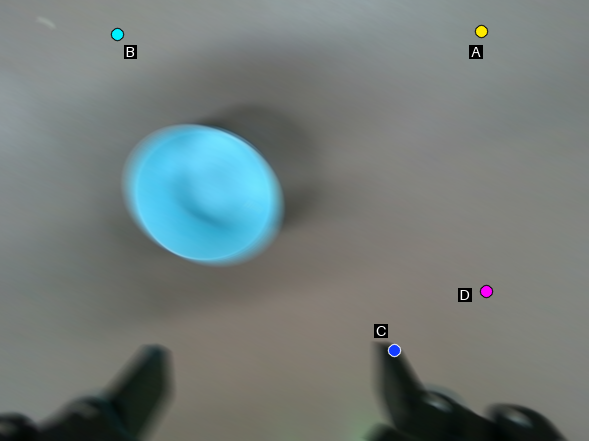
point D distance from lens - 381 mm
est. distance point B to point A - 275 mm
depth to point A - 264 mm
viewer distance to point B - 268 mm
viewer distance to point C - 139 mm
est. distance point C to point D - 294 mm
